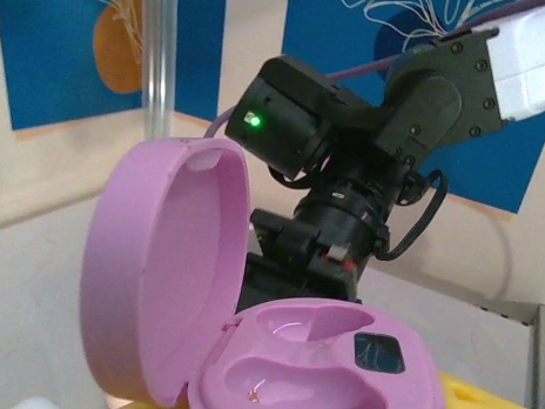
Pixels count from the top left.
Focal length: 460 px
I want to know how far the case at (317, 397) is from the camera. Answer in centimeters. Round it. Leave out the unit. 7
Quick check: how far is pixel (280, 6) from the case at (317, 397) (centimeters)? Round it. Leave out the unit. 75
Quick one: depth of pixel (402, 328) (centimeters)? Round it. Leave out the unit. 9
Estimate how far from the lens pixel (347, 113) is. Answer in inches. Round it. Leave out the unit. 11
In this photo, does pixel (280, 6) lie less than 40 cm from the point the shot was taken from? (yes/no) No.
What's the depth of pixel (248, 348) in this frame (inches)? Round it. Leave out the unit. 3
